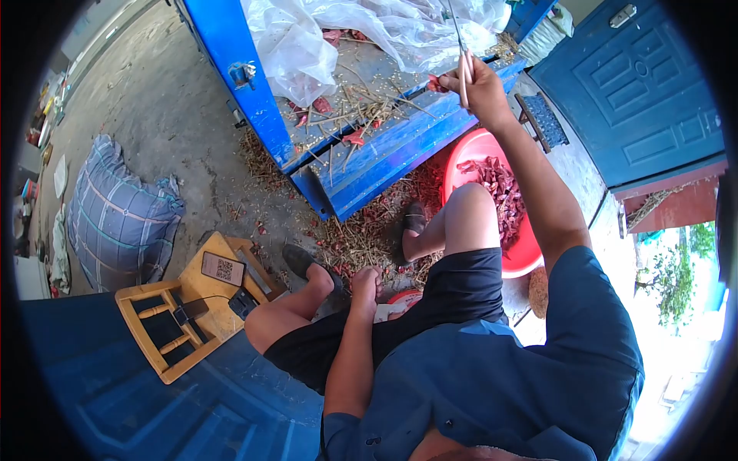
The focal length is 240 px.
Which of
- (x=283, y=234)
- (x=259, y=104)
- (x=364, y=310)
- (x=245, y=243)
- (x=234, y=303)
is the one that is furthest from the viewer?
(x=283, y=234)

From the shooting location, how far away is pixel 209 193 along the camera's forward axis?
2.958 ft

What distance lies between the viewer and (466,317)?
0.461 meters

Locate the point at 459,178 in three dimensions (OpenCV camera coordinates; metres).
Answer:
(0.400, -0.238, 1.050)

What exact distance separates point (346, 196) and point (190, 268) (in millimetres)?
578

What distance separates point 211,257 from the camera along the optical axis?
1.952 ft

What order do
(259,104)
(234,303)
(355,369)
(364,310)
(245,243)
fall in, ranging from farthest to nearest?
(245,243)
(234,303)
(364,310)
(355,369)
(259,104)

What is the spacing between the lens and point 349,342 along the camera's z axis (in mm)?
445

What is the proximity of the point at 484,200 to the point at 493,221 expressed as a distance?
0.192 feet

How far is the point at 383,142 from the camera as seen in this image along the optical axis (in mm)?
462

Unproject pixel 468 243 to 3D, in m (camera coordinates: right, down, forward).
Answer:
(0.213, 0.034, 0.510)

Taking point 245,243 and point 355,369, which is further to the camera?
point 245,243

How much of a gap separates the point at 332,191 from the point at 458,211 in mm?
298

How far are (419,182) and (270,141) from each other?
811 millimetres

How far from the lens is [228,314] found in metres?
0.596

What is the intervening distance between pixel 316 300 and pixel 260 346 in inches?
11.27

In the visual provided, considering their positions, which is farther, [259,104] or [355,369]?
[355,369]

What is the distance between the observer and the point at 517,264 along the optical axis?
0.956 metres

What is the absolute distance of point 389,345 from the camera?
46.3cm

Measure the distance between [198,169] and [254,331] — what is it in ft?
3.009

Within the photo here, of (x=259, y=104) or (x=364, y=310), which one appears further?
(x=364, y=310)

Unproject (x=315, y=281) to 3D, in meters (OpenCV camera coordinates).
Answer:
(-0.210, 0.185, 0.796)

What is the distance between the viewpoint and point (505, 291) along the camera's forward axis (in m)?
1.097
